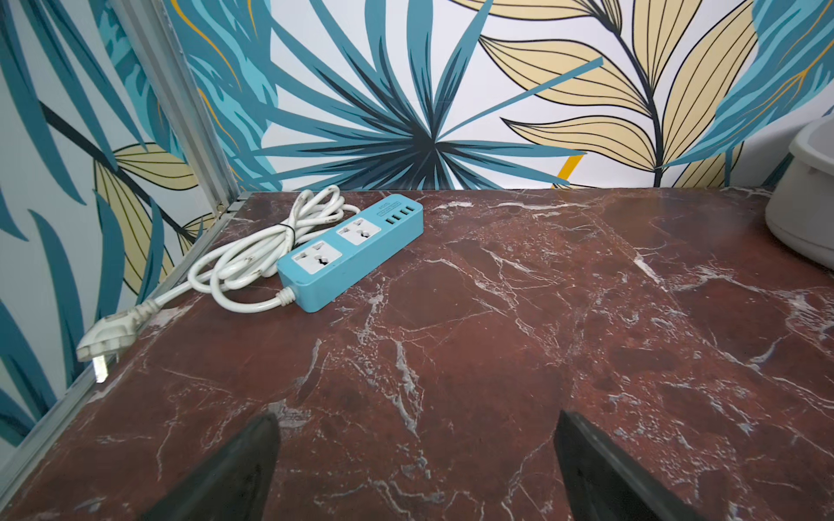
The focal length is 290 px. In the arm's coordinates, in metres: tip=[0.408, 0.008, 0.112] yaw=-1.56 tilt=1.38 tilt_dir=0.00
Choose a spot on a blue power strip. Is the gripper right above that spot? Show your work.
Blue power strip: at (352, 252)
Where the gripper would land: (412, 516)
Error right in the image ≈ -0.056 m
Error up in the image ≈ 0.172 m
Image right, in the arm's axes = (cos(yaw), sin(yaw)) = (cos(-1.56), sin(-1.56)) = (0.011, -1.000)
Image up, in the arm's axes = (-sin(yaw), cos(yaw)) = (1.000, 0.011)
Move = error right × image right + error up × image up = -0.056 × (0.011, -1.000) + 0.172 × (1.000, 0.011) = (0.171, 0.058) m
Target = tip + move = (0.408, 0.008) + (0.171, 0.058) = (0.579, 0.066) m
Distance to move = √(0.171² + 0.058²) = 0.181 m
Lined up (within 0.02 m)? 0.181 ≥ 0.02, so no
